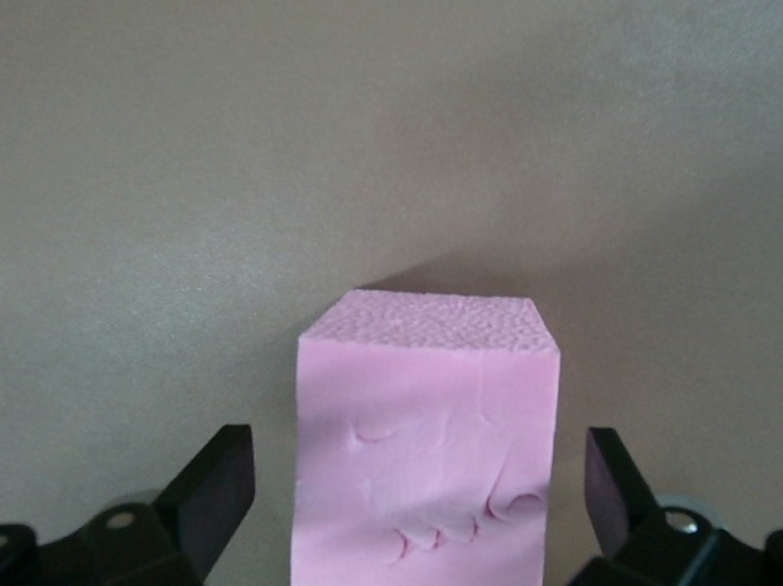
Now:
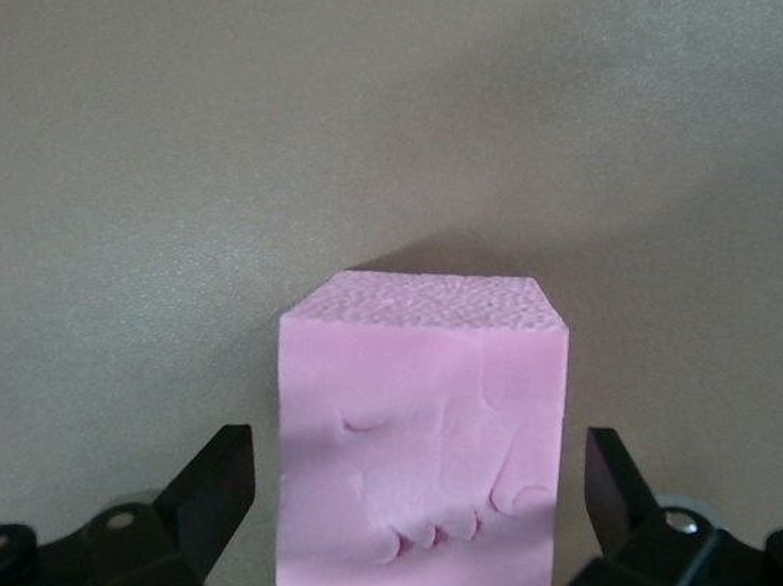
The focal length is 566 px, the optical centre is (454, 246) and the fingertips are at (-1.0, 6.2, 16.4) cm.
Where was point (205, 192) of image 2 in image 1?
[225, 214]
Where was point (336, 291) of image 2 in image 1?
[348, 311]
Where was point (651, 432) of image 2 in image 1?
[640, 445]
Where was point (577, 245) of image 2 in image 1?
[572, 268]
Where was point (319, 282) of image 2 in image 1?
[331, 301]
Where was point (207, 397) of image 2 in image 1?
[223, 406]
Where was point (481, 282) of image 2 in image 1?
[481, 303]
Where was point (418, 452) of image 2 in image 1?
[423, 462]
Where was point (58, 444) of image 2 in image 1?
[83, 448]
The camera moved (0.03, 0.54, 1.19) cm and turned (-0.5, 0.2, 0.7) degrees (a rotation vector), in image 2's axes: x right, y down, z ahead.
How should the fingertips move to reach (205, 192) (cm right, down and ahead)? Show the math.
Match in image 1: (225, 214)
Lens distortion: small
Corrected for the turn = (225, 214) rotated by (0.5, -0.2, -0.7) degrees = (222, 212)
Disparity in y = 212 - 192 = 20 px
Pixels from centre = 212 - 246 = -34 px
Depth = (focal length * move down - pixels from centre * move ahead) / disparity = (566 * 0.54 - (-34) * 1.19) / 20 = (305.64 - (-40.46)) / 20 = 346.1 / 20 = 17.3 cm
Right of the camera = (x - centre x) * depth / focal length = (205 - 454) * 17.3 / 566 = -7.6 cm
Down from the camera = (y - centre y) * depth / focal length = (192 - 246) * 17.3 / 566 = -1.7 cm
From the fingertips = (right, down, depth) - fingertips = (-7.6, -1.7, 17.3) - (-1.0, 6.2, 16.4) = (-6.6, -7.9, 0.9) cm
If I closed now, would that point be between the fingertips? no
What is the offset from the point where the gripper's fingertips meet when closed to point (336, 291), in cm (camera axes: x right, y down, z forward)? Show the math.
Match in image 1: (348, 311)
Lens distortion: small
Corrected for the turn = (348, 311) rotated by (0.5, -0.2, -0.7) degrees = (347, 307)
Disparity in y = 307 - 291 = 16 px
Pixels from centre = 307 - 246 = 61 px
Depth = (focal length * move down - pixels from centre * move ahead) / disparity = (566 * 0.54 - 61 * 1.19) / 16 = (305.64 - 72.59) / 16 = 233.05 / 16 = 14.6 cm
Right of the camera = (x - centre x) * depth / focal length = (336 - 454) * 14.6 / 566 = -3.0 cm
Down from the camera = (y - centre y) * depth / focal length = (291 - 246) * 14.6 / 566 = 1.2 cm
From the fingertips = (right, down, depth) - fingertips = (-3.0, 1.2, 14.6) - (-1.0, 6.2, 16.4) = (-2.0, -5.0, -1.8) cm
If I closed now, would that point be between the fingertips? no
